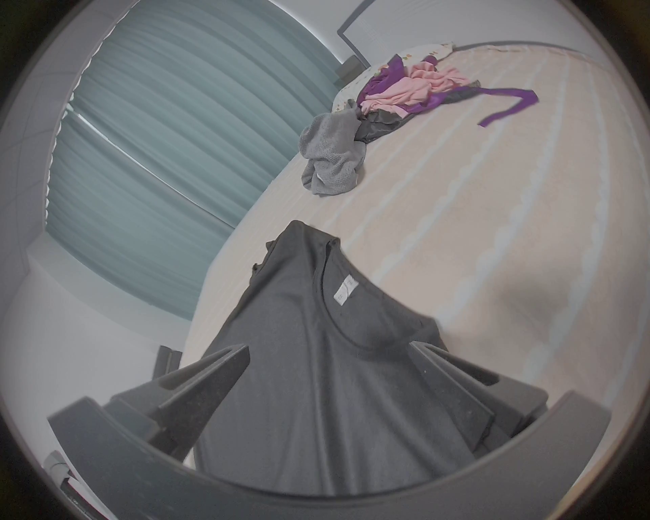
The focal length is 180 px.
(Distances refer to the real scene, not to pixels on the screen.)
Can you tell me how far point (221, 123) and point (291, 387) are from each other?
5.445ft

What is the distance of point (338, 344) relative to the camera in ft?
0.56

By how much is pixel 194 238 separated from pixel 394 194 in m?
1.87

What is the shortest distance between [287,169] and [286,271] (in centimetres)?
87.8

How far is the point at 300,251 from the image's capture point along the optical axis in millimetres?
296

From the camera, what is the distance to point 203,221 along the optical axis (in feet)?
4.66

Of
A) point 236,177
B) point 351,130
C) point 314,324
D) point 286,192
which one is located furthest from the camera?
point 236,177

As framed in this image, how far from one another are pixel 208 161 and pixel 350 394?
66.48 inches

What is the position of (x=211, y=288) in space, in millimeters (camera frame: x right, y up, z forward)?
(-614, -154, 840)

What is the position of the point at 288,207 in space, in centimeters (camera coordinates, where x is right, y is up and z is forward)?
(-10.9, 15.9, 51.4)

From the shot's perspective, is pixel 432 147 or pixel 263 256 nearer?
pixel 432 147

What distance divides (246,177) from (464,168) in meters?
1.56

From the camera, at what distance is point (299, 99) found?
109.6cm

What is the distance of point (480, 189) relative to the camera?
138 mm

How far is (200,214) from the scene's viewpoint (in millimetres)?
1376

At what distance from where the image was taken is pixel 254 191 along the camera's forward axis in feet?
4.68

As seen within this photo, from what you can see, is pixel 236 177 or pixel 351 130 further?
pixel 236 177

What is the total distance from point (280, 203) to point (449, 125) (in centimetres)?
54.7

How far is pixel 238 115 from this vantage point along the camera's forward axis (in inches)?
40.58

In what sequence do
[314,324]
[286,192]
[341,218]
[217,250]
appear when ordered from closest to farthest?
1. [314,324]
2. [341,218]
3. [286,192]
4. [217,250]

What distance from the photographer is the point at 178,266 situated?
1602 millimetres

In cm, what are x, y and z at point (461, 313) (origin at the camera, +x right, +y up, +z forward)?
(10.6, -4.2, 11.2)

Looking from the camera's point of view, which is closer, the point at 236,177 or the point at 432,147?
the point at 432,147
